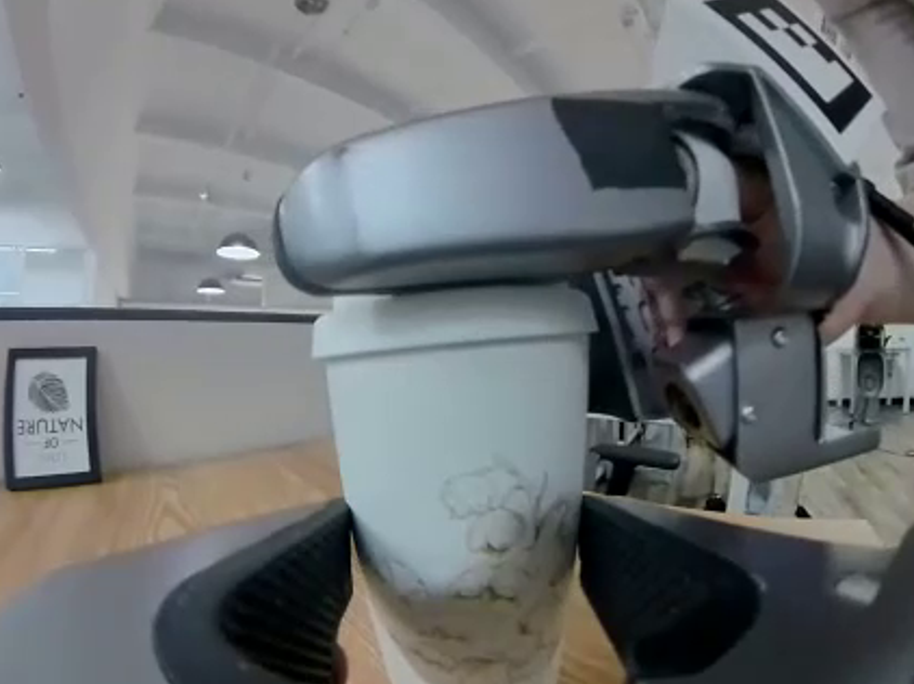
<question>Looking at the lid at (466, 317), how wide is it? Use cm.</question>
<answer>1.0 centimeters</answer>
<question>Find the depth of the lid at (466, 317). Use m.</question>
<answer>0.062 meters</answer>
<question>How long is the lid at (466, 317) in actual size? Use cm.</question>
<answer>6.1 centimeters</answer>
